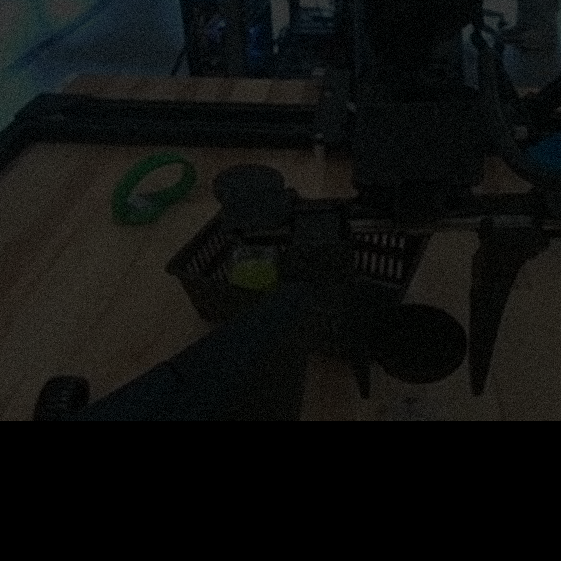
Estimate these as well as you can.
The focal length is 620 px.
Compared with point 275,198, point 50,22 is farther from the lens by 359.9 cm.
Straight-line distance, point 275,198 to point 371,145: 6.3 cm.
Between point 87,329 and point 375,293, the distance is 20.4 cm.
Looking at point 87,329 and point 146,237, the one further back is point 146,237.
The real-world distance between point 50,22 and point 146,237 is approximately 372.7 cm.
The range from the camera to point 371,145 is 24.5 cm.
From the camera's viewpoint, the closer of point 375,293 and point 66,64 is point 375,293.
